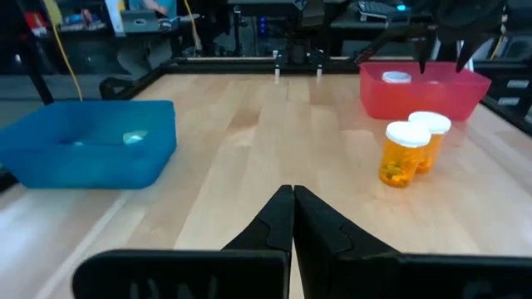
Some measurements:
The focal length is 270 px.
<question>Please, the length of the orange bottle near 407,134? Give it in m. Number only.</question>
<answer>0.077</answer>
<question>What is the distance between the camera and the blue bin? Give it in m. Number only.</question>
<answer>0.289</answer>
<question>Could you estimate how far the orange bottle near 407,134 is from the camera? Give it in m. Number only.</question>
<answer>0.297</answer>
